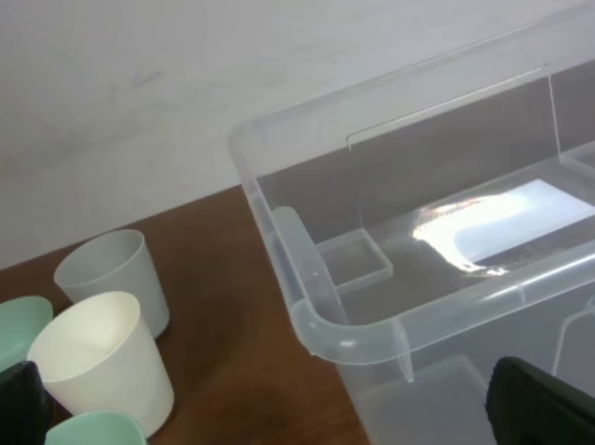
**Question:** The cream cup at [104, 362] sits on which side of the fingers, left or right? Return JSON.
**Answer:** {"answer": "left"}

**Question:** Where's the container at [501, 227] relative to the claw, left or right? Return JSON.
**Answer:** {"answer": "right"}

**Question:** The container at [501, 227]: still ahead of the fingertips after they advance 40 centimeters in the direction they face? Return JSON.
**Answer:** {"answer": false}

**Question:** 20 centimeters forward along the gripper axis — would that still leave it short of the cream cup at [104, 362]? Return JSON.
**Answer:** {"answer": false}

